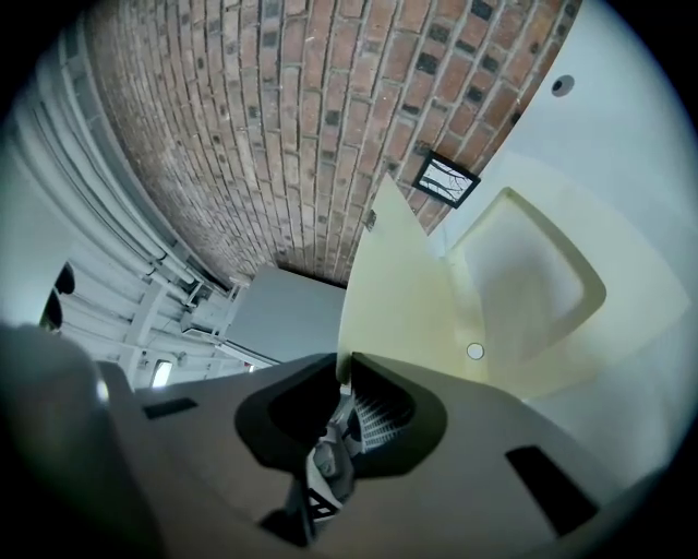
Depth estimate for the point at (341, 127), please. about 13.4 inches
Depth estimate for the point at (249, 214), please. about 28.0 inches
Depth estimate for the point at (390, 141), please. about 13.6 inches
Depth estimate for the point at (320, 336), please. about 32.7 inches
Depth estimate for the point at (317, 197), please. about 21.8 inches
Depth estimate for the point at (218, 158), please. about 18.0 inches
